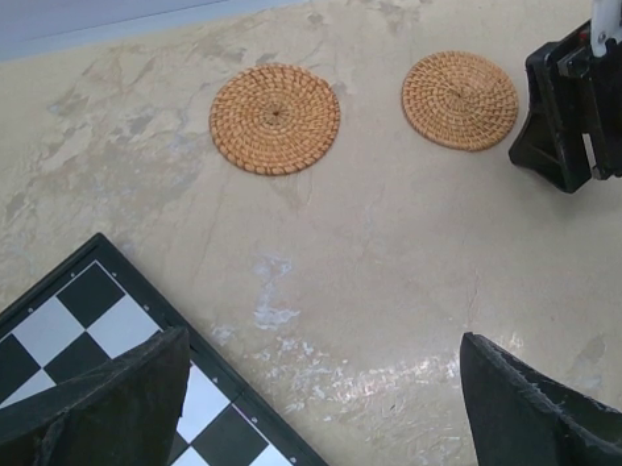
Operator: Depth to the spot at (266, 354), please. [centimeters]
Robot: 36.4 cm
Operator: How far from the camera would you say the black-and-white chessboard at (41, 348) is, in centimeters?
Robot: 35.3 cm
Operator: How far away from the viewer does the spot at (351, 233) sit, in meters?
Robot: 0.396 m
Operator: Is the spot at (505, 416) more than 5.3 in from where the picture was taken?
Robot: no
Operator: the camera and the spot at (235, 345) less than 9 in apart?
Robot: no
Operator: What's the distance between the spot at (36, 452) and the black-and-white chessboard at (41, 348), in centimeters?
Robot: 31.4 cm
